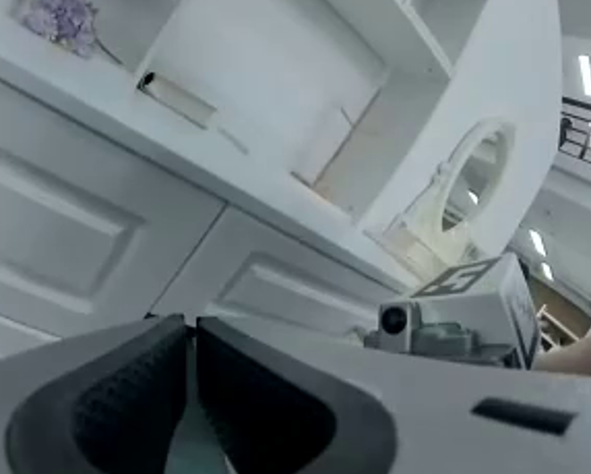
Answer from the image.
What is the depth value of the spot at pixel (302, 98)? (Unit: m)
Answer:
about 0.870m
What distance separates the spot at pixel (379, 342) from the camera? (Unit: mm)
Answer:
about 215mm
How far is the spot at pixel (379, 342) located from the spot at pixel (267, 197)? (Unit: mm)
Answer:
about 171mm
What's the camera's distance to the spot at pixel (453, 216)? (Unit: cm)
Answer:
about 168.9cm
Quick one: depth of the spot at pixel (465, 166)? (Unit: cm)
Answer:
about 153.9cm
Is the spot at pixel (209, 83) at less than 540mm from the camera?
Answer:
no
